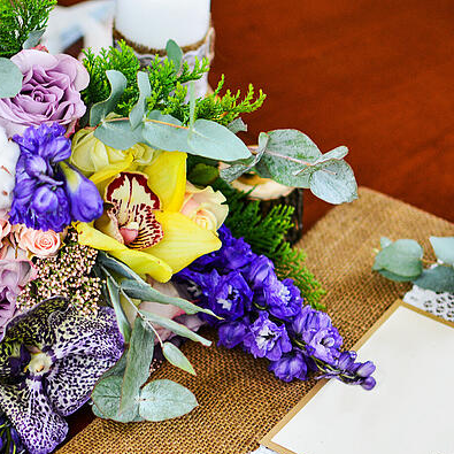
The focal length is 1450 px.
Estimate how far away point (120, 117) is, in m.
0.83
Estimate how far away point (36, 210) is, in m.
0.79
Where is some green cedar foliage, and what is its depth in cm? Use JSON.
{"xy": [164, 85], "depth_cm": 83.9}
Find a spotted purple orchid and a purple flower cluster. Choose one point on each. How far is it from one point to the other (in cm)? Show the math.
Spotted purple orchid: at (43, 369), depth ≈ 85.5 cm
Purple flower cluster: at (269, 316), depth ≈ 89.6 cm
Offset in the image plane ≈ 14.1 cm
Depth offset = 89.6 − 85.5 = 4.1 cm
Distance = √(offset in the image plane² + depth offset²) = √(14.1² + 4.1²) = 14.7 cm
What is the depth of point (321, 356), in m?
0.89
